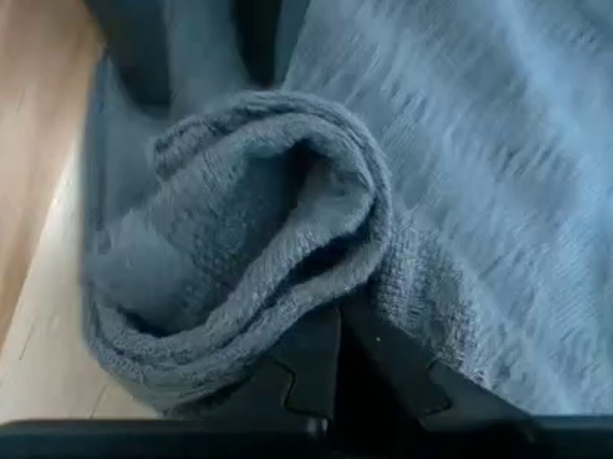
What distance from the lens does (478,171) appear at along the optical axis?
0.528 ft

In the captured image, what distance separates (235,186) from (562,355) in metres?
0.123

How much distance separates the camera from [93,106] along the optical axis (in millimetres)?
113

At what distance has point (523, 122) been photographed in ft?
0.574

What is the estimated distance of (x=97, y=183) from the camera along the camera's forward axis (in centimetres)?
11.0

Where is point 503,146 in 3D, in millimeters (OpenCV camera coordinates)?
(69, -29, 169)

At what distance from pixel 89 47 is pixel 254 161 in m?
0.049

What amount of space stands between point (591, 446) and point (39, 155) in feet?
0.366

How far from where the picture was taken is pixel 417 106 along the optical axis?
0.509 ft

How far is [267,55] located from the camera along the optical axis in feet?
0.425

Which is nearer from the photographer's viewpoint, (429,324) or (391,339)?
(391,339)

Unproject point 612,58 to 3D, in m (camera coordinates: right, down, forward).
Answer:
(0.129, -0.072, 0.203)

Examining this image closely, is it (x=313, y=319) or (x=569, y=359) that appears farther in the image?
(x=569, y=359)

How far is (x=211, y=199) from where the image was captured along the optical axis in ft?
0.348

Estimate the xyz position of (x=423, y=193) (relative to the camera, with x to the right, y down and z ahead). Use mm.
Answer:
(36, -11, 147)

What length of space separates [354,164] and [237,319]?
0.140 ft

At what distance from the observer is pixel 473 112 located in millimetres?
167

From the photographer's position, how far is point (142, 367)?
0.326ft

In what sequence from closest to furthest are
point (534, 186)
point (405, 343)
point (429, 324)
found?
1. point (405, 343)
2. point (429, 324)
3. point (534, 186)

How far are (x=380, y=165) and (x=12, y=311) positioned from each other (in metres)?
0.086

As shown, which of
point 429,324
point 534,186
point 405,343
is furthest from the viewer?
point 534,186

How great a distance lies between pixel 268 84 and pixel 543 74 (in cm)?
11.5

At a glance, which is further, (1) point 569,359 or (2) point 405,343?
(1) point 569,359
